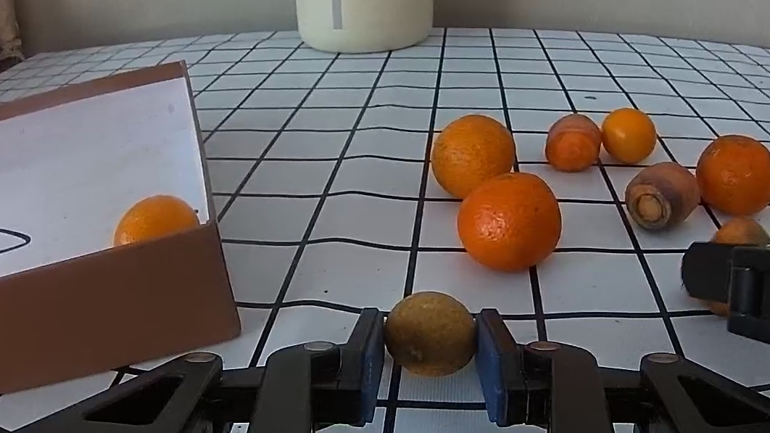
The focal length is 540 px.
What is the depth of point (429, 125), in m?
0.337
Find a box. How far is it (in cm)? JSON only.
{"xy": [69, 309], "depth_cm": 14.0}
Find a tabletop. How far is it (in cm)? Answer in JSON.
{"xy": [324, 157], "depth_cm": 29.9}
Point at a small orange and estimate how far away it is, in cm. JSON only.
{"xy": [628, 134], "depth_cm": 27.6}
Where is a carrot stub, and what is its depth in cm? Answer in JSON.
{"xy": [662, 195], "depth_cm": 21.6}
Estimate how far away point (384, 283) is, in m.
0.204
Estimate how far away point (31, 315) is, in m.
0.134
